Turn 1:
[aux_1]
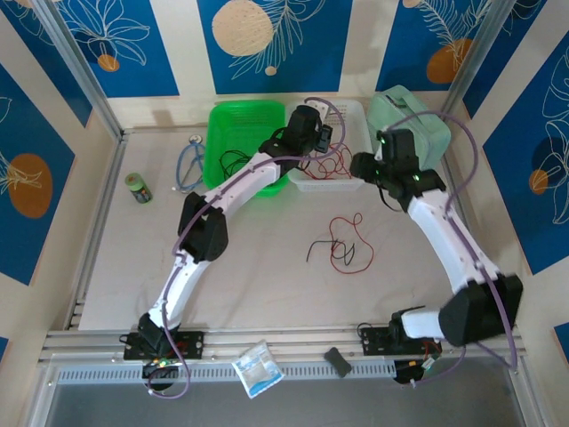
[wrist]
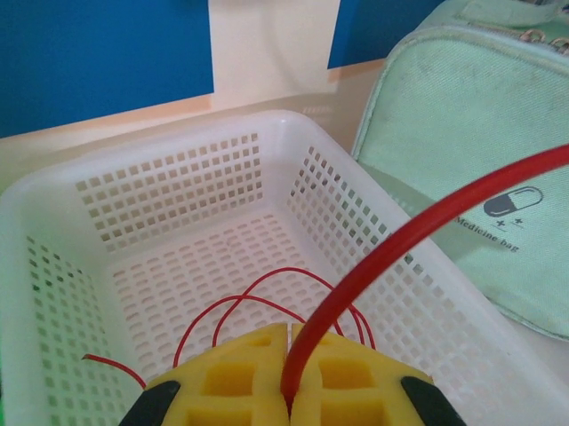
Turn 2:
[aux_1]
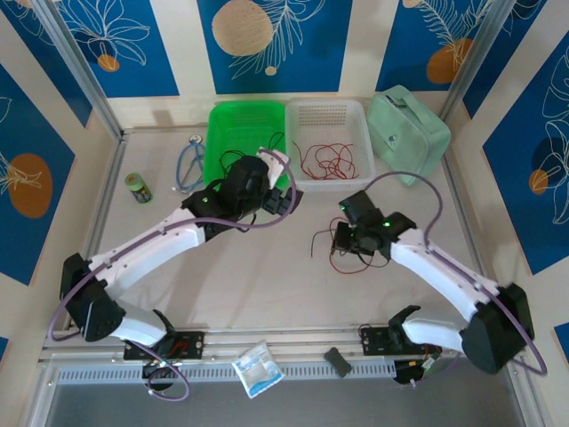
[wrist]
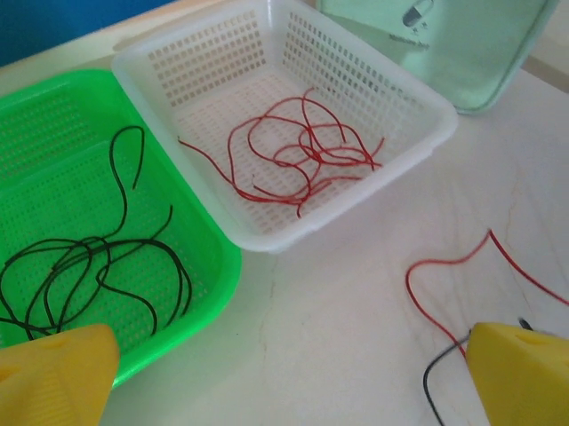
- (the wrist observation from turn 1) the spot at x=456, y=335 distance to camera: 239 mm
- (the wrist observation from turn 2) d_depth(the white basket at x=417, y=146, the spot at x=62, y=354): 255 mm
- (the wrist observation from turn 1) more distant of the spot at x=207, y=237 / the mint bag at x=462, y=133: the spot at x=207, y=237
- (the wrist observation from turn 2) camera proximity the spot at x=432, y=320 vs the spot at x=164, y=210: the spot at x=432, y=320
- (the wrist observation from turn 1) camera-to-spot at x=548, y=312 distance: 303 mm
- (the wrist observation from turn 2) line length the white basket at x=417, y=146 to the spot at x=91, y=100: 400 mm
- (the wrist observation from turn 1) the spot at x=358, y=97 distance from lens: 417 mm
